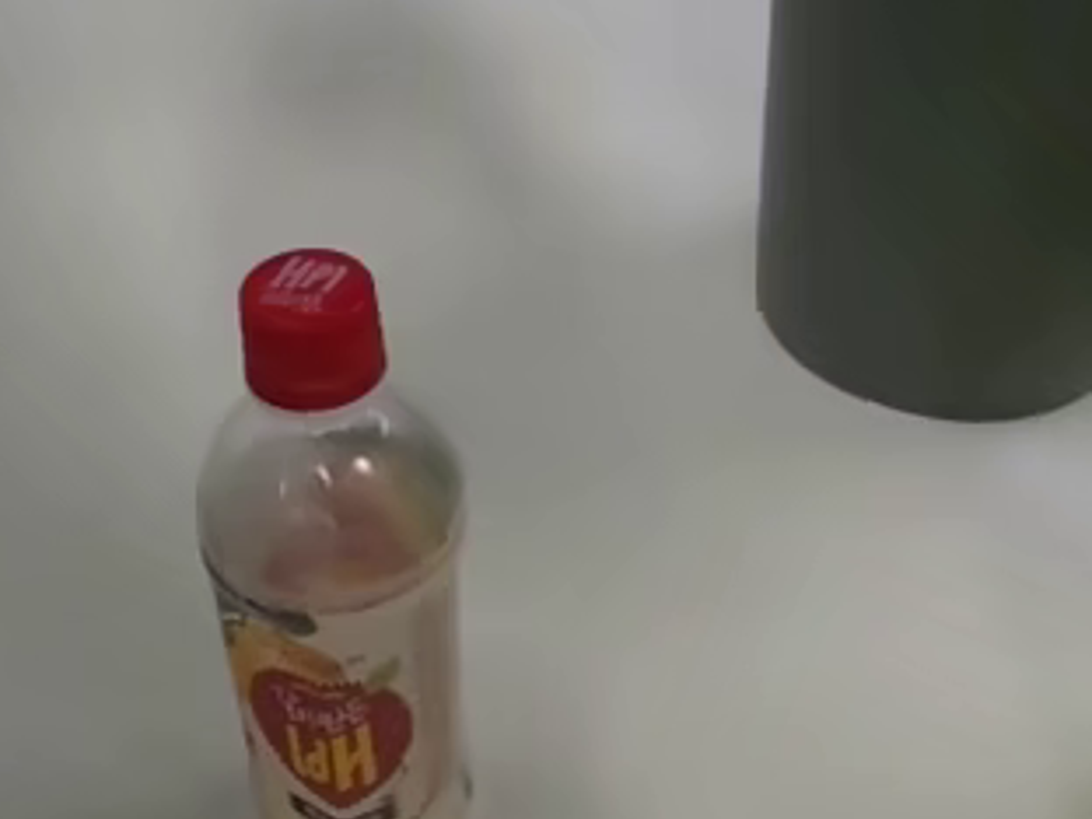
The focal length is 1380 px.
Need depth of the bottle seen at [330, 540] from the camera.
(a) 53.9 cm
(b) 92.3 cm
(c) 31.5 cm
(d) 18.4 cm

c

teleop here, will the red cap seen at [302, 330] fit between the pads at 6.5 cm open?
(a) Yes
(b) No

a

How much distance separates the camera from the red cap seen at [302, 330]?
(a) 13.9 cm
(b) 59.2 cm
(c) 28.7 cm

c

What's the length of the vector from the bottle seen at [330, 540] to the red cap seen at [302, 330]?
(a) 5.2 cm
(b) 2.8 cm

a

